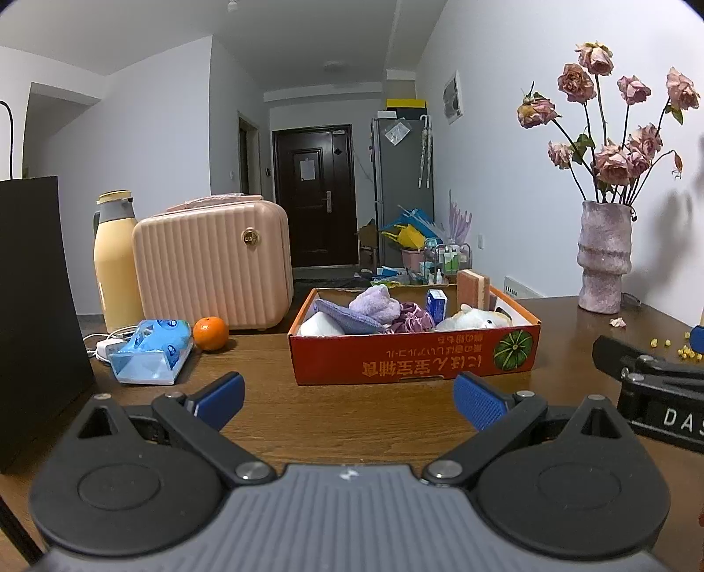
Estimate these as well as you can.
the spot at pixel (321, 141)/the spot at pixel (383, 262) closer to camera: The spot at pixel (383, 262).
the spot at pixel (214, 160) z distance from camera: 2.60 meters.
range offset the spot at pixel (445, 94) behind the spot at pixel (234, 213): 1.62 meters.
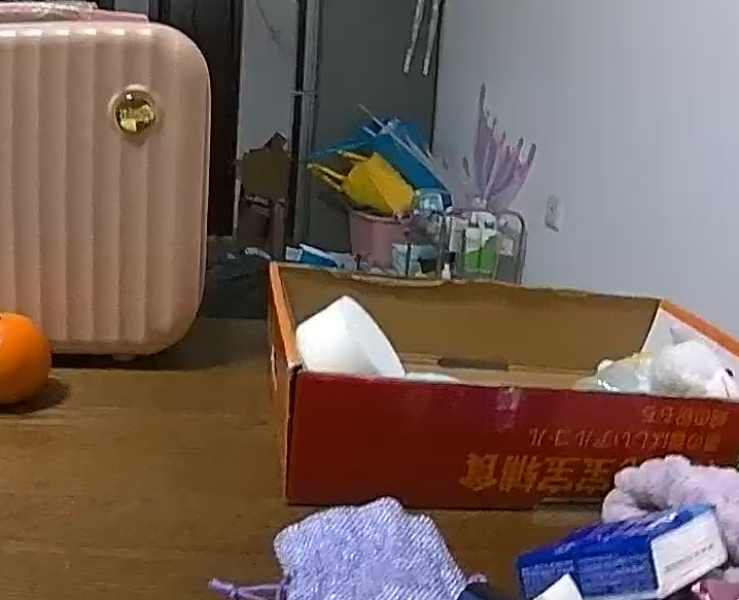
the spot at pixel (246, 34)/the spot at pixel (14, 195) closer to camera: The spot at pixel (14, 195).
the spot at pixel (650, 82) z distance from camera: 1.55 meters.
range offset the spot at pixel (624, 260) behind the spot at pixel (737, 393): 1.27 meters.
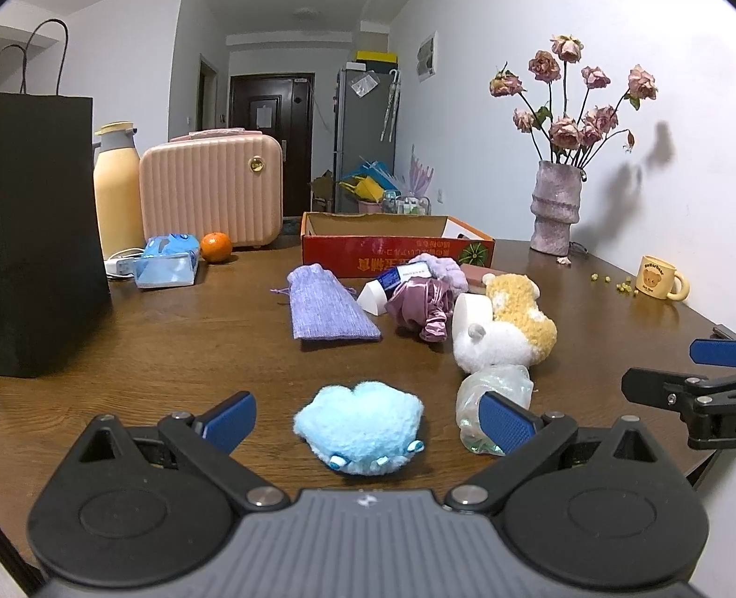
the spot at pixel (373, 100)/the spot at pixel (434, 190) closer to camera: The spot at pixel (434, 190).
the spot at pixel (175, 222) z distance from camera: 0.63 meters.
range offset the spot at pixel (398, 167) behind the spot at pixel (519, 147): 1.76 meters.
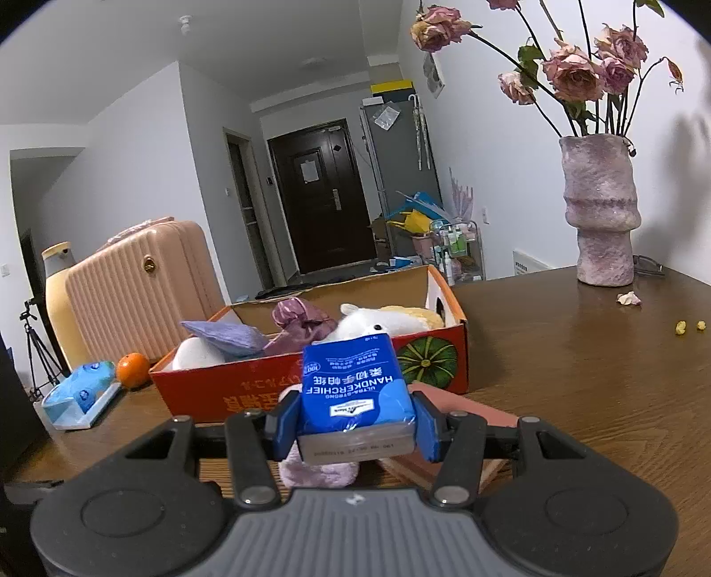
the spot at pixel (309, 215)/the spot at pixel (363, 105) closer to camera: The spot at pixel (363, 105).
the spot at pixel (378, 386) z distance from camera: 0.14 meters.
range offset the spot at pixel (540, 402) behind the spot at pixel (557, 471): 0.19 meters.
